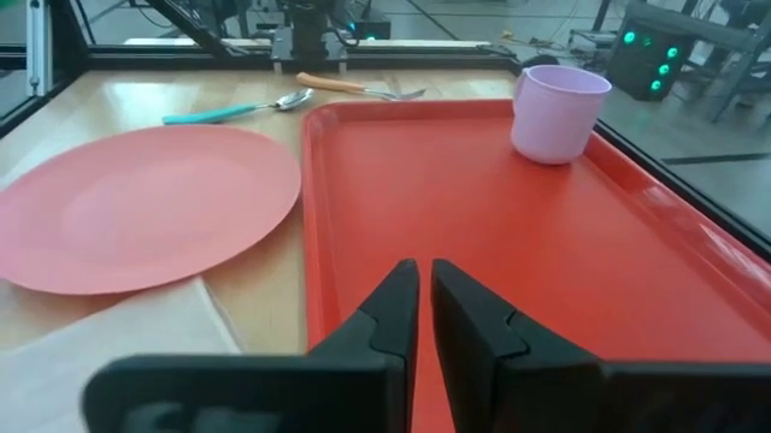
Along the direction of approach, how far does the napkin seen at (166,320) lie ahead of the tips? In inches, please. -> 4.4 inches more.
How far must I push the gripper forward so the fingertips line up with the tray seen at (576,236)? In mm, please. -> About 221 millimetres, forward only.
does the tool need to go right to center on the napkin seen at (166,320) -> no
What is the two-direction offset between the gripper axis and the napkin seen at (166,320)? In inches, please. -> The gripper should go 5.9 inches to the left and 3.7 inches down.
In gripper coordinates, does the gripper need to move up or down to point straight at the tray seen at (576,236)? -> In the gripper's frame, pointing straight at the tray seen at (576,236) requires the gripper to move down.
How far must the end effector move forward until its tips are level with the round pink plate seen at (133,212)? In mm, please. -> Approx. 221 millimetres.
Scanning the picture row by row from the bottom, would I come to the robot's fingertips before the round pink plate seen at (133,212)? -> Yes.
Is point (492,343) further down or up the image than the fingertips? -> In the image, point (492,343) appears further down.
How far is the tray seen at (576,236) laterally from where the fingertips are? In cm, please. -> Maybe 16.0 centimetres to the right.
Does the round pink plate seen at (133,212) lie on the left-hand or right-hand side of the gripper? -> Left.
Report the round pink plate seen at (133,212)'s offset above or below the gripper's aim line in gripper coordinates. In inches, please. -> It's 2.4 inches down in the gripper's frame.
